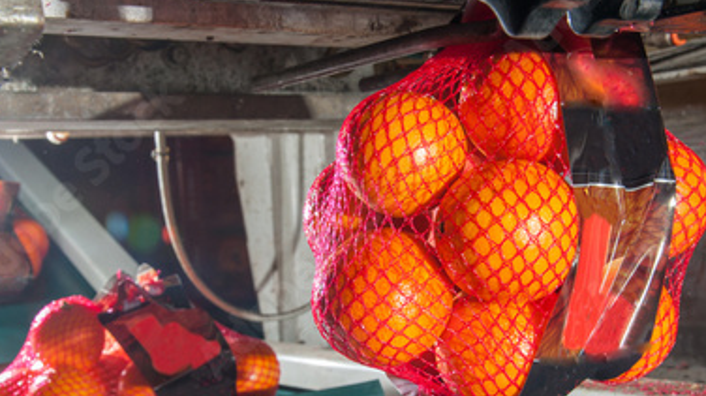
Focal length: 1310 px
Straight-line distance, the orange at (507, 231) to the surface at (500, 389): 8.6 cm.
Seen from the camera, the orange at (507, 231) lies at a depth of 65.5 cm.
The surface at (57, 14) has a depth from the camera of 77.8 cm.
